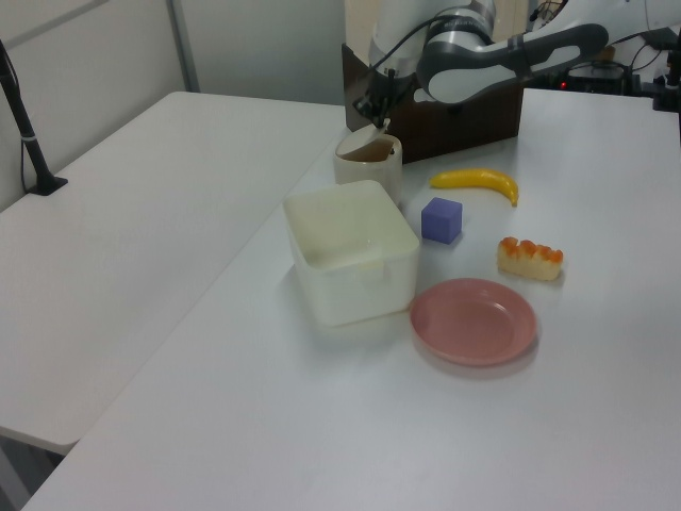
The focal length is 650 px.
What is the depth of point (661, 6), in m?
0.818
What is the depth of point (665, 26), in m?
0.849
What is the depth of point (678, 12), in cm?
81.9
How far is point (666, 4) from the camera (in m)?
0.814
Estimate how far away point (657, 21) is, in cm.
83.8
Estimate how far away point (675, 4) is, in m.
0.811
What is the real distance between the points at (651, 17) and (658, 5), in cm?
1.8
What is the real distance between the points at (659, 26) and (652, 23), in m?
0.011
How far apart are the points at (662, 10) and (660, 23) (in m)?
0.025
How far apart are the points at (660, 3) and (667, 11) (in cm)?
1.5
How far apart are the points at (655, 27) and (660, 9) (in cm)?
3.4
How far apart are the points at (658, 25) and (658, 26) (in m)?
0.003
